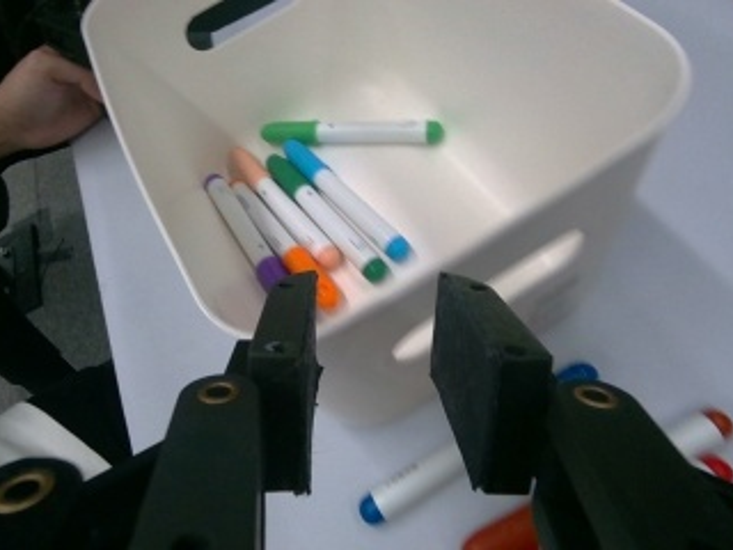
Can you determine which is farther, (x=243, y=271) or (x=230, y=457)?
(x=243, y=271)

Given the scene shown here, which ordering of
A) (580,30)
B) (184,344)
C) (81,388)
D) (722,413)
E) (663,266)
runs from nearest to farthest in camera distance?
(580,30) < (722,413) < (663,266) < (184,344) < (81,388)

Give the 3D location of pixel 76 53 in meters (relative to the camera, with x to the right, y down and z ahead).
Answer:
(-0.217, -0.166, 0.354)

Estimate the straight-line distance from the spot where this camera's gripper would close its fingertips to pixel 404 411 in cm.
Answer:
16.9

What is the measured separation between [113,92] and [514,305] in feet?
0.690

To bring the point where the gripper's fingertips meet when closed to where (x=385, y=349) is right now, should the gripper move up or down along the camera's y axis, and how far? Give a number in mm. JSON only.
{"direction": "down", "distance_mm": 19}

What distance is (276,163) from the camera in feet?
1.152

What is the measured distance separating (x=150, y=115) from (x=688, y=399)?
328 mm

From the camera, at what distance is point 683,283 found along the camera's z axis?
0.283 m

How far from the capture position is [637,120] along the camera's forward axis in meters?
0.201

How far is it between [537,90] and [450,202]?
0.302 ft

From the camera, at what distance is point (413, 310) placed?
0.525ft

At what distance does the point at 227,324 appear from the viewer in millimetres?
149

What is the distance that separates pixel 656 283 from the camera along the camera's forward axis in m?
0.285

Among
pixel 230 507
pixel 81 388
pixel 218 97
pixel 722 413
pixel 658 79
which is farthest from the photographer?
pixel 81 388

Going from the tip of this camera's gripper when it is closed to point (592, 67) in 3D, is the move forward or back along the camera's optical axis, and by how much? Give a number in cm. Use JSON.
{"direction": "forward", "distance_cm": 10.1}

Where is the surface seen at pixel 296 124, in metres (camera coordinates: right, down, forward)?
(-0.052, -0.111, 0.364)

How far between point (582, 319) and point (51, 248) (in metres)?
1.448

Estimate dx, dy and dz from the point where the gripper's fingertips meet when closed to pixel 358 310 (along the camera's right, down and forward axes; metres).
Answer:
(-0.002, 0.003, 0.029)

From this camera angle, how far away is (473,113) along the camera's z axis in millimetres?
317

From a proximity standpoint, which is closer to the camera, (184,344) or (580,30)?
(580,30)

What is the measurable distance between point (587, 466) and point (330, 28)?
355 millimetres

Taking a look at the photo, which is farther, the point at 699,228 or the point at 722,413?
the point at 699,228

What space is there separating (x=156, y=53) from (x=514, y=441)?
1.039 feet

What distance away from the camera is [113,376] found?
45.2 centimetres

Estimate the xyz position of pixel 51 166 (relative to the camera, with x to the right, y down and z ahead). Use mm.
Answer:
(-1003, -347, 1504)

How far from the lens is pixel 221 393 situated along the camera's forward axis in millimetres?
68
